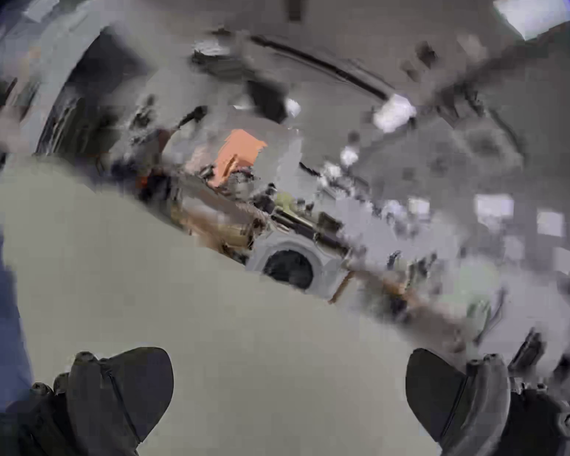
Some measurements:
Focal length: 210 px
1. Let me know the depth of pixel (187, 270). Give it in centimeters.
60.6 cm
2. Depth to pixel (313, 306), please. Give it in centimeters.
74.8 cm
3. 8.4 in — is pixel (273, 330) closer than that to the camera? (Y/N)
N
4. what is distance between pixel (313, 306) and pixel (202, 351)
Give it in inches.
19.5 in
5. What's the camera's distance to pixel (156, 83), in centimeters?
320.6 cm
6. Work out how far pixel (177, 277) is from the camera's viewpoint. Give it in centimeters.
53.6 cm
